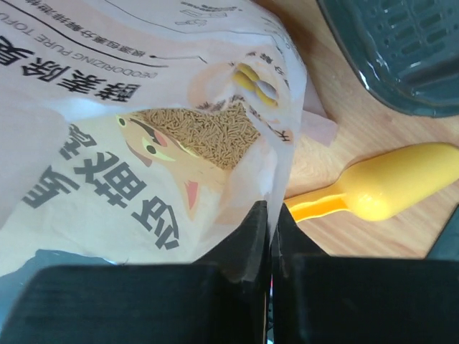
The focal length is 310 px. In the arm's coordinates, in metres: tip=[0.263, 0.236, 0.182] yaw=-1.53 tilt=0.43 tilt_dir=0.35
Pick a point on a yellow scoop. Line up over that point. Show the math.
Yellow scoop: at (391, 180)
Spot straight below the gripper: (288, 111)
Offset right in the image: about 0.098 m
Offset up in the image: about -0.051 m
Image right, in the arm's axes = (cos(yaw), sin(yaw)) = (cos(-1.53), sin(-1.53)) = (0.041, -0.999)
Image up, in the arm's axes = (-sin(yaw), cos(yaw)) = (0.999, 0.041)
Move = offset right * image right + offset up * image up = 0.098 * (0.041, -0.999) + (-0.051) * (0.999, 0.041) = (-0.047, -0.100) m
New position = tip + move = (0.263, 0.236) + (-0.047, -0.100) = (0.216, 0.136) m
Length of the move = sqrt((-0.047)^2 + (-0.100)^2) = 0.110 m
Lined up already (within 0.02 m)? 0.110 >= 0.02, so no
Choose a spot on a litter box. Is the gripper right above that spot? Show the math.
Litter box: at (447, 56)
Spot straight below the gripper: (288, 111)
Offset right in the image: about 0.104 m
Offset up in the image: about 0.061 m
Image right, in the arm's axes = (cos(yaw), sin(yaw)) = (cos(-1.53), sin(-1.53)) = (0.041, -0.999)
Image up, in the arm's axes = (-sin(yaw), cos(yaw)) = (0.999, 0.041)
Move = offset right * image right + offset up * image up = 0.104 * (0.041, -0.999) + 0.061 * (0.999, 0.041) = (0.065, -0.101) m
New position = tip + move = (0.263, 0.236) + (0.065, -0.101) = (0.328, 0.135) m
Length of the move = sqrt(0.065^2 + (-0.101)^2) = 0.120 m
Lined up (within 0.02 m)? 0.120 >= 0.02, so no
